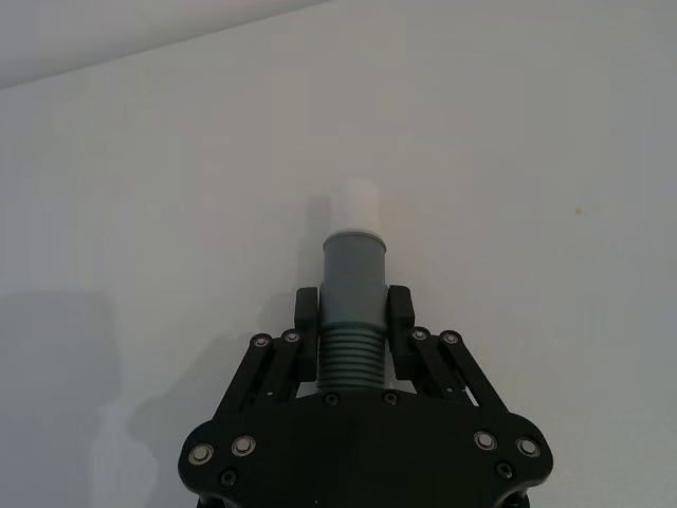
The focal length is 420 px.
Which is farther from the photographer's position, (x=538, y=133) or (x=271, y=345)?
(x=538, y=133)

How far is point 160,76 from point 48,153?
0.278ft

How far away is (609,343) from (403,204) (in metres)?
0.105

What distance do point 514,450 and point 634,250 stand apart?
5.31 inches

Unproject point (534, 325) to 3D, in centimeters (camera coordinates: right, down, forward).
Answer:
(8.1, 2.9, 17.0)

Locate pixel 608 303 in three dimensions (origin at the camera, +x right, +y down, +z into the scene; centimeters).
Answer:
(11.4, 2.0, 17.3)

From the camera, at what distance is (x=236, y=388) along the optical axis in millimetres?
129

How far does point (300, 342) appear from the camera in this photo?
14.7 centimetres

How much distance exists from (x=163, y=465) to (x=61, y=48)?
29.3 cm

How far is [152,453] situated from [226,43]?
0.840ft

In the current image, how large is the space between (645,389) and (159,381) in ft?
0.634

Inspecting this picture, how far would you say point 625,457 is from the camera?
146 mm

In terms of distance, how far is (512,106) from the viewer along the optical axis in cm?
23.3

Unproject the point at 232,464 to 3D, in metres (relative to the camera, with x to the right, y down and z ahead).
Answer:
(-0.024, 0.048, 0.095)

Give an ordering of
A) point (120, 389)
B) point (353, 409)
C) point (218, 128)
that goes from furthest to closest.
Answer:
point (218, 128), point (120, 389), point (353, 409)

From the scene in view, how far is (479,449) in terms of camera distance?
0.324 feet

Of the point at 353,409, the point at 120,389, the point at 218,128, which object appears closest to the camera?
the point at 353,409

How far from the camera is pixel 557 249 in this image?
0.613ft

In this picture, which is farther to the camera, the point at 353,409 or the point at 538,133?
the point at 538,133

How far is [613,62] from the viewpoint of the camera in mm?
248

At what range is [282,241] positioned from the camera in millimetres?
202

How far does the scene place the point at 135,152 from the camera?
9.49 inches

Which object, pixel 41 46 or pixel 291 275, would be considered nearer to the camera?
pixel 291 275
